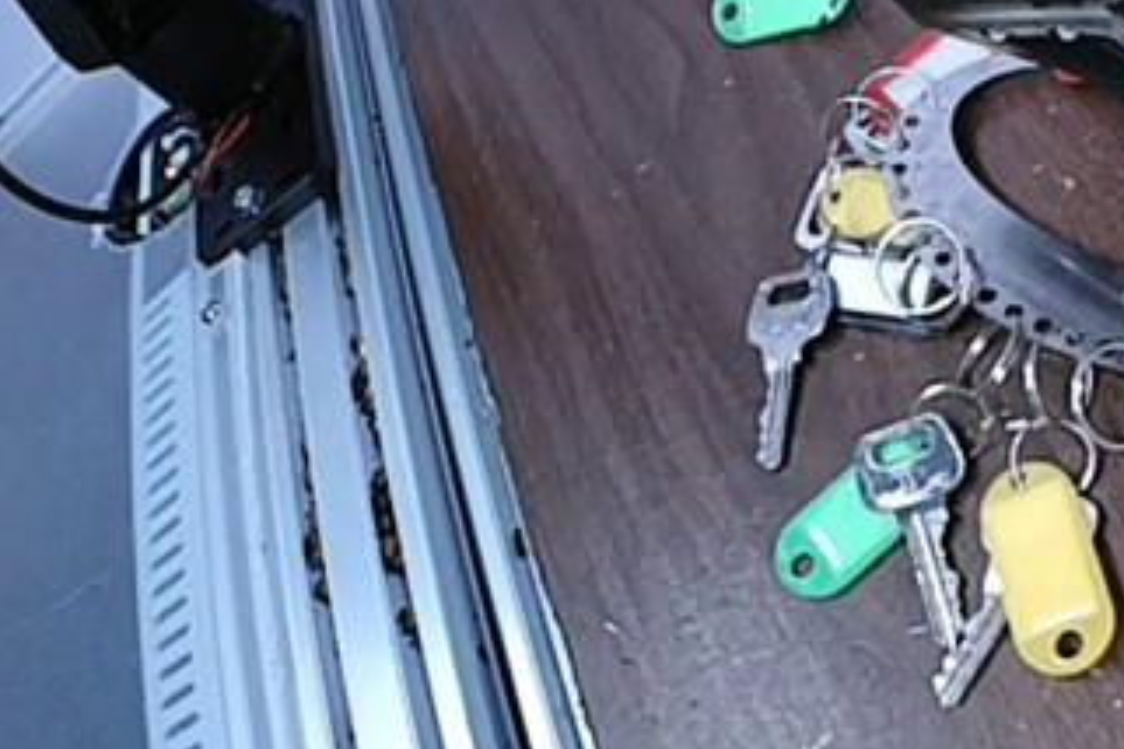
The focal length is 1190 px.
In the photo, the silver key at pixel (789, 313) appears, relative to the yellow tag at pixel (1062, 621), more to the left.
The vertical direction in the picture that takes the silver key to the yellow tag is down.
